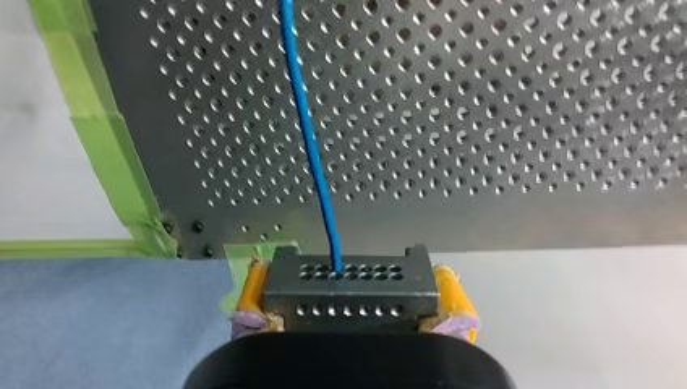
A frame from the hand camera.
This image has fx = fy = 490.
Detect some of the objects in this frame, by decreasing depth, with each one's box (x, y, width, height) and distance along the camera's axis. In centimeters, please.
- blue cloth: [0, 259, 232, 130], 59.4 cm
- green tape: [0, 240, 143, 19], 48.4 cm
- green tape: [220, 240, 80, 74], 45.8 cm
- perforated metal panel: [92, 0, 595, 256], 35.5 cm
- green tape: [11, 0, 166, 258], 33.8 cm

